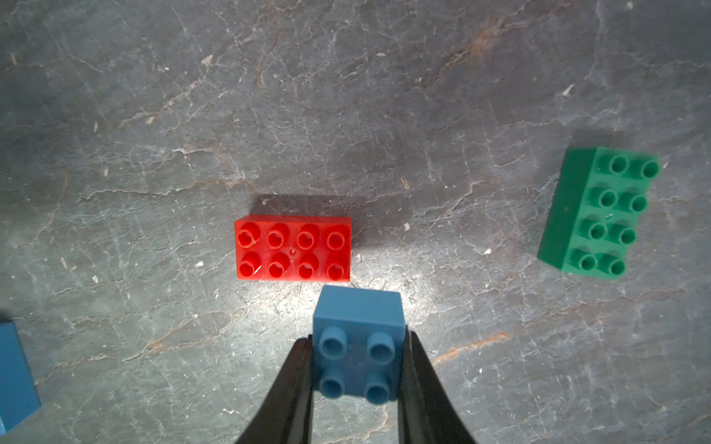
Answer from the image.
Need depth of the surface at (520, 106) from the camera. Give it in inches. about 5.6 in
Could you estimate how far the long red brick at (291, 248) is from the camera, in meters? about 0.137 m
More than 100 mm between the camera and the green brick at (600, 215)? yes
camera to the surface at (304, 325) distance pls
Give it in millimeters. about 165 mm
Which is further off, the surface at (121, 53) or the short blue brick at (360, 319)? the surface at (121, 53)
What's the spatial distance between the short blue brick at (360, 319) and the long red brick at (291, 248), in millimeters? about 64 mm
